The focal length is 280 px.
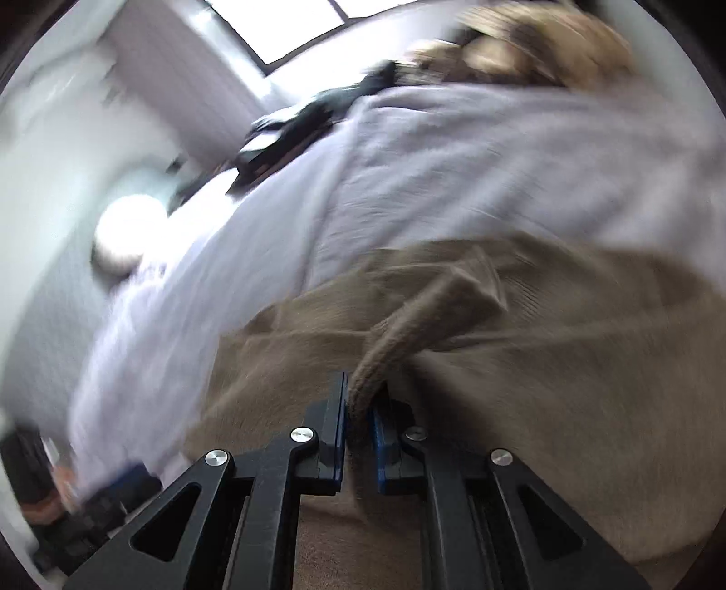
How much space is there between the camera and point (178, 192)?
1201 mm

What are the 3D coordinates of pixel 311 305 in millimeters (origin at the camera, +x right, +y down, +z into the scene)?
(-41, -4, 251)

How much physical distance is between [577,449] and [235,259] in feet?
1.48

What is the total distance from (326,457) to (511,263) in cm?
17.4

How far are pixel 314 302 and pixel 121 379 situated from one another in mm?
494

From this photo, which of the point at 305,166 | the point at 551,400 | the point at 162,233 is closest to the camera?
the point at 551,400

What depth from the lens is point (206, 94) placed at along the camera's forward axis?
1.19 m

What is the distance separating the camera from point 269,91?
130.8 centimetres

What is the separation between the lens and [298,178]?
1.549 ft

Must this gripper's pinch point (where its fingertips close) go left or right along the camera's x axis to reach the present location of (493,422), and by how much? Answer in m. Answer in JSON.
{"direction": "right", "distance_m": 0.071}

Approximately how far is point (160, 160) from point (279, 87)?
39.56 inches

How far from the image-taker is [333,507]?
0.467 ft

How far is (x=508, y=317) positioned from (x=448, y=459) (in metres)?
0.12

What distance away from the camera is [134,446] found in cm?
28.5

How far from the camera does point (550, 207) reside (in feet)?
0.57

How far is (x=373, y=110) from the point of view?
0.50 m

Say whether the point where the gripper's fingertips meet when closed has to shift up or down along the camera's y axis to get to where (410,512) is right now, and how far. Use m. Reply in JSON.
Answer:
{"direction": "down", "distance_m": 0.074}

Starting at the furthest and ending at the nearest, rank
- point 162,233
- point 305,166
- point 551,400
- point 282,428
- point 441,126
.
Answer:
point 162,233
point 305,166
point 441,126
point 282,428
point 551,400

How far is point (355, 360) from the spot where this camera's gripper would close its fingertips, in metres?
0.06

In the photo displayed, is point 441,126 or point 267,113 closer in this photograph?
point 441,126

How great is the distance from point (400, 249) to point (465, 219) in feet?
0.20

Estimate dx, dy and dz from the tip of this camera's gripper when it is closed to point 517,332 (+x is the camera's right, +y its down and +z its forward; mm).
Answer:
(98, -23, 21)

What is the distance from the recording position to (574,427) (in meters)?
0.10

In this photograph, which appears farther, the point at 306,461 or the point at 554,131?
the point at 554,131

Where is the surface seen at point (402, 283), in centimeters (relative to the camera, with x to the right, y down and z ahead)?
(3.4, -1.9, 20.3)

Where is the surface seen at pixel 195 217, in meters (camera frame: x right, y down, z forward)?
(-0.567, -0.326, 0.834)

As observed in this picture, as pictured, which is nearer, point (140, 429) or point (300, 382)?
point (300, 382)
